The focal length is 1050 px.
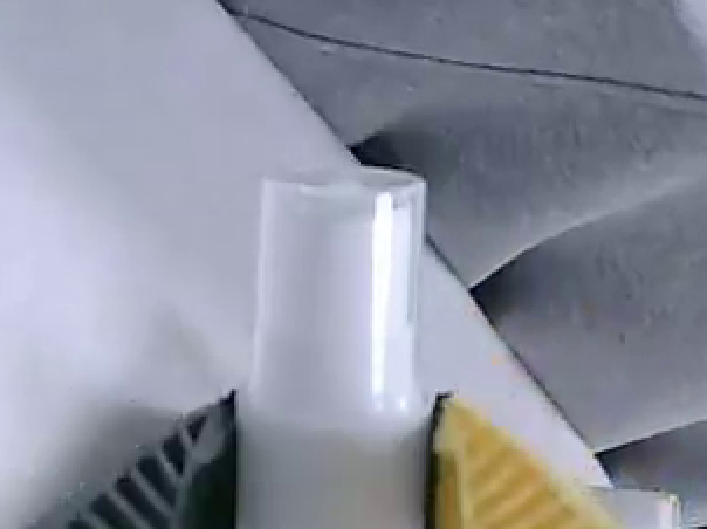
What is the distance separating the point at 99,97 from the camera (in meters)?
0.38

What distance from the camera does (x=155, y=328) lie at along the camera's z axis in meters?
0.36

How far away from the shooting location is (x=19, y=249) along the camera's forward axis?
1.067 feet

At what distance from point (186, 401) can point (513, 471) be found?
251mm

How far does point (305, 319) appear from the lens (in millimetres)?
122

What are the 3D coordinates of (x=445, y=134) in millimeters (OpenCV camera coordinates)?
(38, -54, 434)

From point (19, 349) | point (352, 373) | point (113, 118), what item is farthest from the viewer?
point (113, 118)

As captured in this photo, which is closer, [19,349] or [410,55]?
[19,349]

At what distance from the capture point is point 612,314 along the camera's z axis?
0.46 m

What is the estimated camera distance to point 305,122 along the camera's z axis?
1.571 ft

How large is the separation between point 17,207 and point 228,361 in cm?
9.3

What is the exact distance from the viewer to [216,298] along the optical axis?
1.273ft

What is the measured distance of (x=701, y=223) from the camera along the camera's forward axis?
38.7 cm

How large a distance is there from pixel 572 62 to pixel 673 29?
0.04 metres

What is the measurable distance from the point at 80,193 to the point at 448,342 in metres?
0.19

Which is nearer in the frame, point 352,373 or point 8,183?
point 352,373

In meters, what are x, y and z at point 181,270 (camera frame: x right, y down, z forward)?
(-0.062, 0.002, 0.379)

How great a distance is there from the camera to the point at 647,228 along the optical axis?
0.40 m

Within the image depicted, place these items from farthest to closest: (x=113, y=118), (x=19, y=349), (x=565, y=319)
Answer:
(x=565, y=319)
(x=113, y=118)
(x=19, y=349)

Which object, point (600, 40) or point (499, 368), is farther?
point (499, 368)

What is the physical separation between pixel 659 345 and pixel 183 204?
8.29 inches

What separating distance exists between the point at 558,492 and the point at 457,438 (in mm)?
15

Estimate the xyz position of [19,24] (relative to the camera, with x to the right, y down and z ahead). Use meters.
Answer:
(-0.116, -0.084, 0.367)
